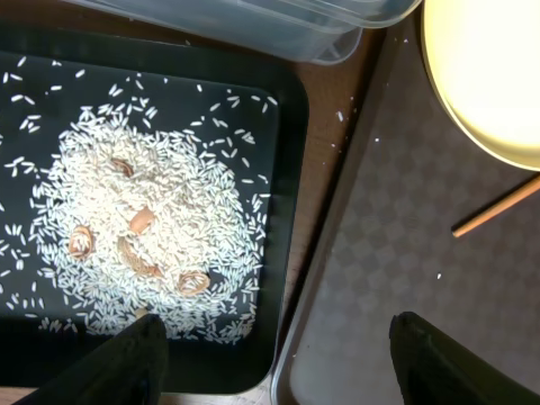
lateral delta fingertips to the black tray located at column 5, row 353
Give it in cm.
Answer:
Left 16.5 cm.
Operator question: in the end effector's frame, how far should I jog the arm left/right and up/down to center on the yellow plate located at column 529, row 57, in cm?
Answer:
Right 16.4 cm / up 5.4 cm.
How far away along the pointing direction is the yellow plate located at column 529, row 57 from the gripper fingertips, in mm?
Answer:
181 mm.
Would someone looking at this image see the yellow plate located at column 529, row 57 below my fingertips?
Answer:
No.
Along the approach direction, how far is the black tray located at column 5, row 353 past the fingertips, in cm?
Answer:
8.7 cm.
